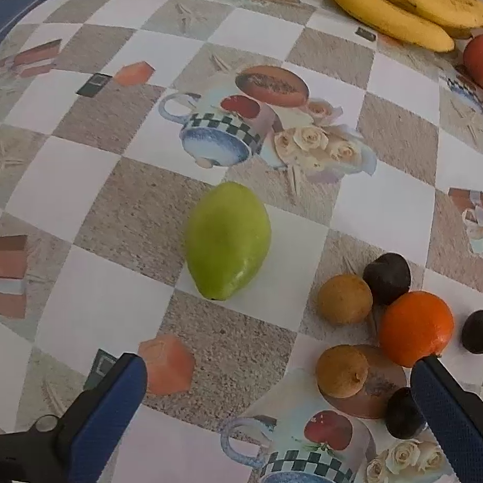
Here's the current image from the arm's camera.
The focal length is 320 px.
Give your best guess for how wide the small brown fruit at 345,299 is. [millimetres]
28
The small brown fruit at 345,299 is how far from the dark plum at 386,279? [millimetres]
26
